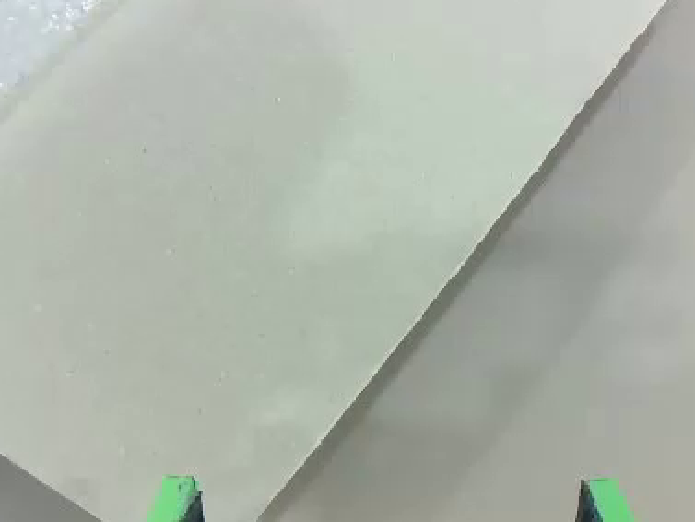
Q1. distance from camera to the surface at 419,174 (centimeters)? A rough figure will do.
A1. 20

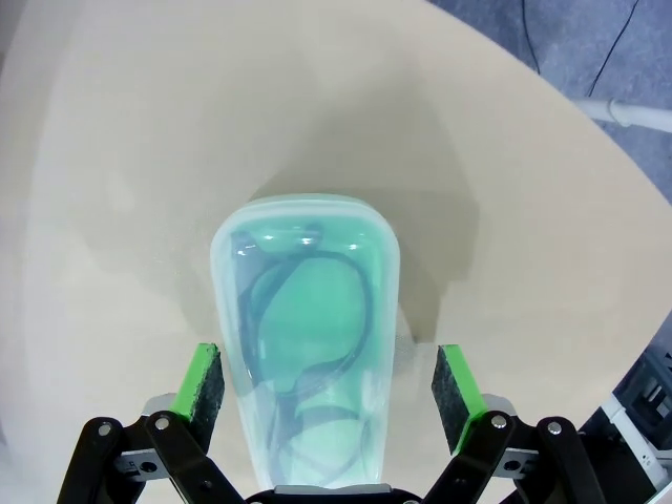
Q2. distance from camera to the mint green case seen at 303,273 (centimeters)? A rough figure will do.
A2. 13

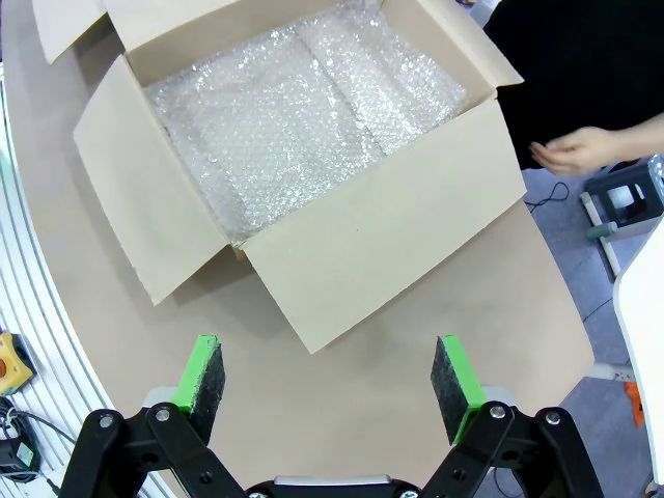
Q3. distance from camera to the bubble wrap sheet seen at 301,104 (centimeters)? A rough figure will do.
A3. 45

